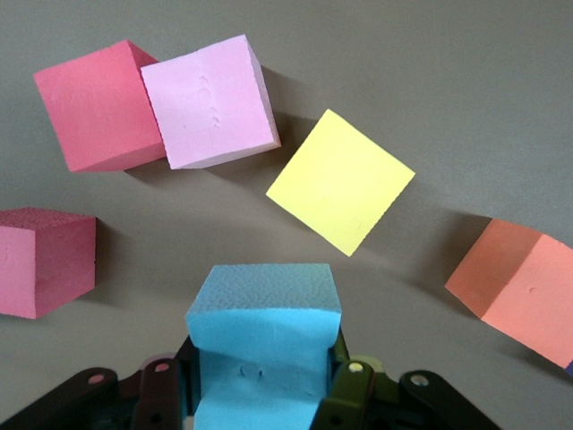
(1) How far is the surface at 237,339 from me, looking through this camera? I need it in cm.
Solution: 12.7 cm
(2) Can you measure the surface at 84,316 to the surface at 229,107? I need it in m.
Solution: 0.218 m
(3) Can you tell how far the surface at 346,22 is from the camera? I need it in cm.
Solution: 24.0 cm
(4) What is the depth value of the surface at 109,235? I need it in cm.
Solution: 27.4 cm
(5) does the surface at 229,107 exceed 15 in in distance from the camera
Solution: no
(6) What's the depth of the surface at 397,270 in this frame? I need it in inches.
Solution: 10.4 in
